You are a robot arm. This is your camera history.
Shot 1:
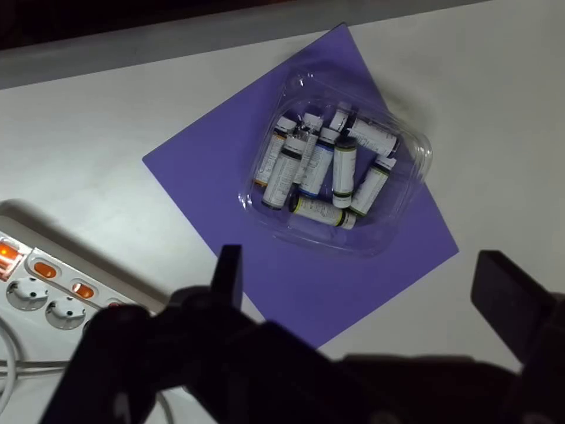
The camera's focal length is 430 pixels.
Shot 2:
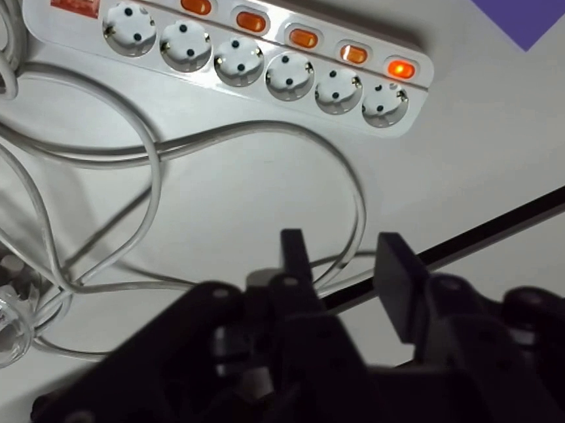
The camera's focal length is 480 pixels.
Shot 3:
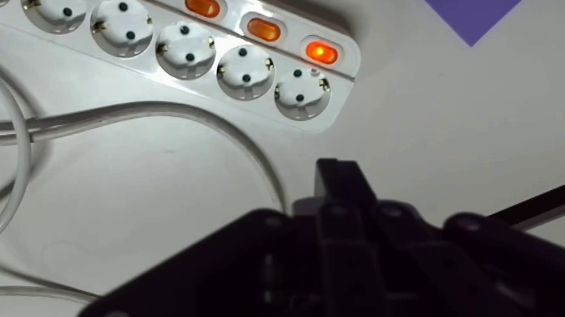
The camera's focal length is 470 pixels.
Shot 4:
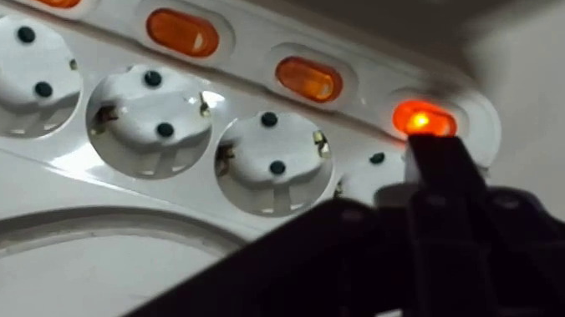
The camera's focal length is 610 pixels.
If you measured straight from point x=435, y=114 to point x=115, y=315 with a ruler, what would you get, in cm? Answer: ~16.4 centimetres.
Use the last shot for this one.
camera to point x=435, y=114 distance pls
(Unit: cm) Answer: ~20.0 centimetres.
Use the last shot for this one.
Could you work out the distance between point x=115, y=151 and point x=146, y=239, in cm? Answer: ~6.2 centimetres.
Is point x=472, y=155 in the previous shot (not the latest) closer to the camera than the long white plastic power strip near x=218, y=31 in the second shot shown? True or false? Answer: False.
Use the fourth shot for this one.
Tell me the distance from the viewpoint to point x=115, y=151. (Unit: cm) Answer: ~20.8 centimetres.
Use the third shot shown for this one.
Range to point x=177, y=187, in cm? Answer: ~39.1 centimetres.
